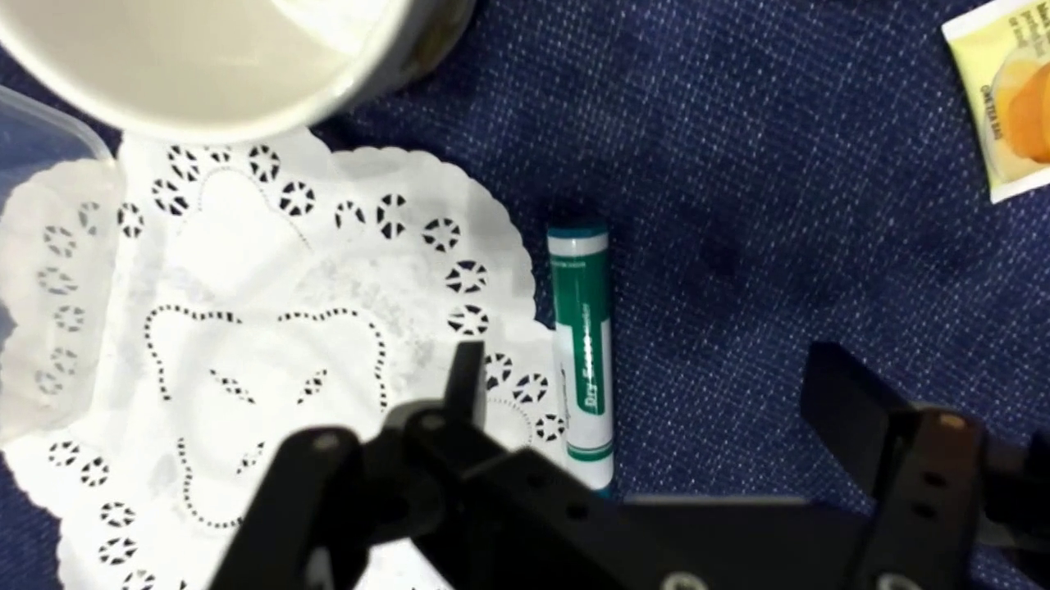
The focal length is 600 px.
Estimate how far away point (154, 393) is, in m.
0.24
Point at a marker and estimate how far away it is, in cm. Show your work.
Pixel: (583, 342)
Edge pixels: (557, 359), (611, 357)
Size in the image = sqrt((611 - 557)^2 + (359 - 357)^2) = 54 px
Real size: about 1.8 cm
Depth = focal length * real size / size in the image = 600 * 1.8 / 54 = 20.0 cm
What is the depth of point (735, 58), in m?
0.18
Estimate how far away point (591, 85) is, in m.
0.19
